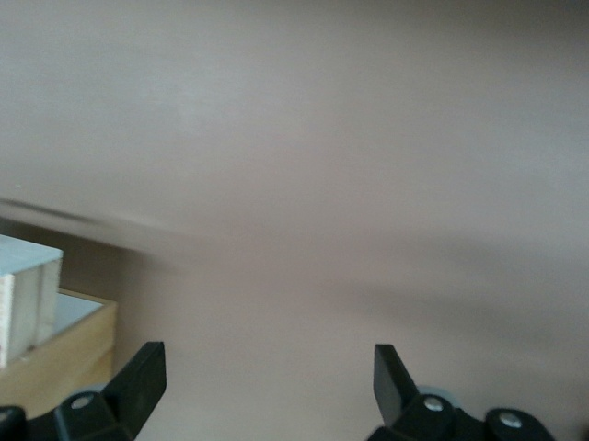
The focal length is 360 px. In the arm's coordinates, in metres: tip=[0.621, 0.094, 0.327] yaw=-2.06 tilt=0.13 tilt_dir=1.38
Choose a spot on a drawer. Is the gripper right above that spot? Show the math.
Drawer: pixel (81, 342)
Spot straight below the gripper: (316, 229)
Gap right in the image ≈ -0.309 m
Gap up in the image ≈ -0.147 m
Image right, in the arm's axes = (cos(yaw), sin(yaw)) = (cos(-2.06), sin(-2.06)) = (-0.470, -0.883)
Image up, in the arm's axes = (-sin(yaw), cos(yaw)) = (0.883, -0.470)
Move = gap right * image right + gap up * image up = -0.309 * (-0.470, -0.883) + (-0.147) * (0.883, -0.470) = (0.015, 0.342) m
New position = tip + move = (0.621, 0.094) + (0.015, 0.342) = (0.636, 0.436) m
Length of the move = sqrt(0.015^2 + 0.342^2) = 0.342 m
Lined up (within 0.02 m)? 0.342 >= 0.02, so no
